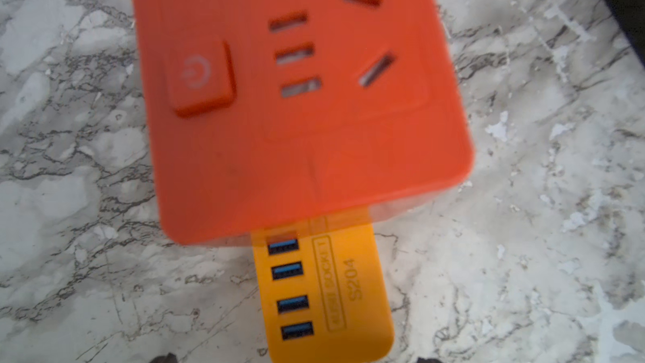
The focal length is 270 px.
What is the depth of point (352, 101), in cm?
5.4
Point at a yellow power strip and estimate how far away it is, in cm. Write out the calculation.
Position in the image: (320, 280)
Edge pixels: (261, 306), (384, 284)
Span in the image = √((384 − 261)² + (306 − 284)²) = 125 px
Physical span ≈ 4.8 cm
Distance from the camera = focal length × physical span / span in the image = 270 × 4.8 / 125 = 10.4 cm
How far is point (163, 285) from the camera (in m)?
0.143
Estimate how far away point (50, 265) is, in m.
0.150
